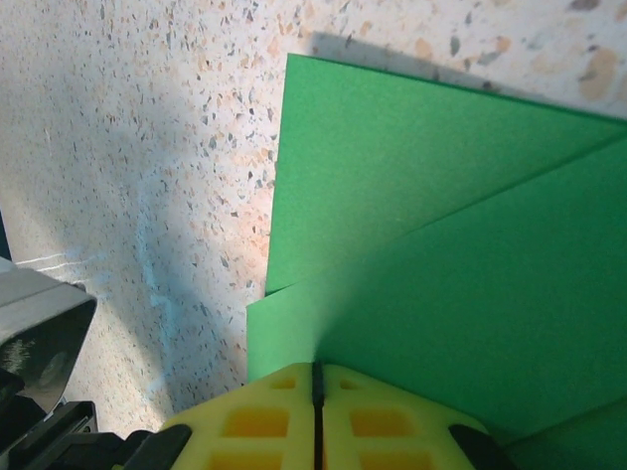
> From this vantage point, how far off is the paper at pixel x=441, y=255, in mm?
64
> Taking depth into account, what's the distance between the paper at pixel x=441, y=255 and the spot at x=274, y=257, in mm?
44
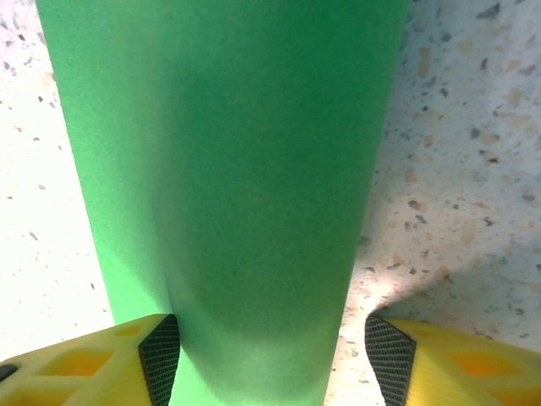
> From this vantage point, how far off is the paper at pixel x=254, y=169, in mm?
67
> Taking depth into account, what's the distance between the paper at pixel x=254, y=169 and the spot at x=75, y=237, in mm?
85
